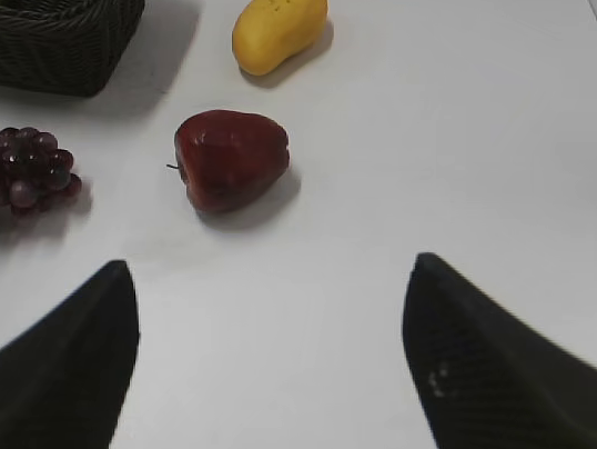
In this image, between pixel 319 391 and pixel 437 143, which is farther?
pixel 437 143

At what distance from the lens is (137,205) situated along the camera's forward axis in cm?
40.7

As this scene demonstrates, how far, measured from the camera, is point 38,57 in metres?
0.415

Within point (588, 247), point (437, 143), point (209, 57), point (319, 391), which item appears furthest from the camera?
point (209, 57)

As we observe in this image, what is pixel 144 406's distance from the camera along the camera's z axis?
33.1 cm

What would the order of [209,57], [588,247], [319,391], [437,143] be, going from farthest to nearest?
[209,57], [437,143], [588,247], [319,391]

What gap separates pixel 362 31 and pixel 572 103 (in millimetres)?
195

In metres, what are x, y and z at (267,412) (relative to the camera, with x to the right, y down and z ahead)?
(-0.018, 0.109, 0.325)

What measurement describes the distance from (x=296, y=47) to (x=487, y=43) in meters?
0.176

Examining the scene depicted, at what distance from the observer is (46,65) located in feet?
1.391

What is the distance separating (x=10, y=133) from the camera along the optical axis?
37.9 centimetres

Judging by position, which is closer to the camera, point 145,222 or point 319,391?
point 319,391

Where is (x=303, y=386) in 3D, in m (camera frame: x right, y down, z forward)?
(0.003, 0.096, 0.332)

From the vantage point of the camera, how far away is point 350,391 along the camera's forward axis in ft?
1.081

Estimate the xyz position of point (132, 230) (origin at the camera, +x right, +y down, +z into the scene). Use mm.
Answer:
(-121, 4, 395)

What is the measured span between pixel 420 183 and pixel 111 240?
230 mm

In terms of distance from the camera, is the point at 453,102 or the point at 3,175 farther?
the point at 453,102

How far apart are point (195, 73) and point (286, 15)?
99 mm

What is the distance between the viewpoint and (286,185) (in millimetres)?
412

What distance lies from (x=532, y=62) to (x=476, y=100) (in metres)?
0.073

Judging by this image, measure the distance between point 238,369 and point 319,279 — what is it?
7.8 centimetres

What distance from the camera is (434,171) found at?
16.31 inches

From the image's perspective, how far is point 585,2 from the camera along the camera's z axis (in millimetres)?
531
